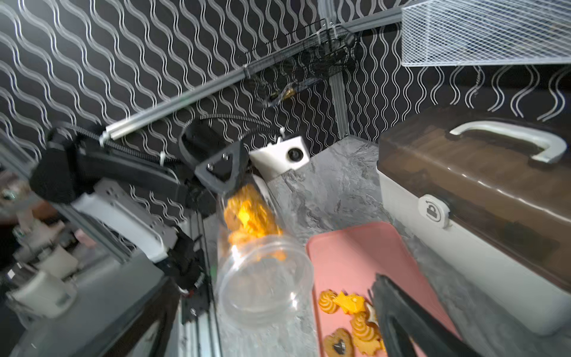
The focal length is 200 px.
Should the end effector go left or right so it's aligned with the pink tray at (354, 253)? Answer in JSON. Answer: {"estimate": "right"}
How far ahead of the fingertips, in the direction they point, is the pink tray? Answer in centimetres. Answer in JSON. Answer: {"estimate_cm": 28.1}
